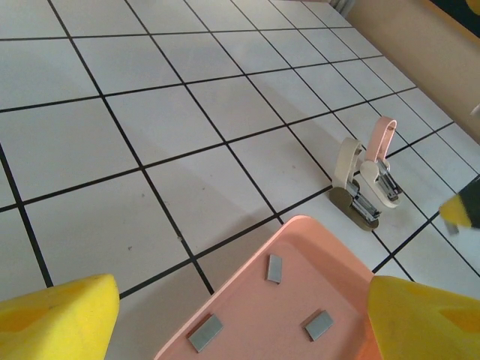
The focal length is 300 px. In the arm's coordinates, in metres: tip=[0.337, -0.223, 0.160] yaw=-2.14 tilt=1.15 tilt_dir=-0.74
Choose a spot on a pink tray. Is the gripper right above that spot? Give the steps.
Pink tray: at (262, 314)
Where the gripper would land: (177, 346)
Offset right in the picture: about 0.072 m
Offset up in the picture: about 0.031 m
Picture right, in the arm's axes = (cos(yaw), sin(yaw)) = (cos(-2.14), sin(-2.14)) = (-0.539, -0.842)
Picture up, in the arm's axes = (-sin(yaw), cos(yaw)) = (0.842, -0.539)
Move = offset right * picture right + offset up * picture up = 0.072 * (-0.539, -0.842) + 0.031 * (0.842, -0.539) = (-0.013, -0.077) m
New position = tip + move = (0.337, -0.223) + (-0.013, -0.077) = (0.324, -0.300) m
Distance to move = sqrt((-0.013)^2 + (-0.077)^2) = 0.078 m
Lined up (within 0.02 m)? 0.078 >= 0.02, so no
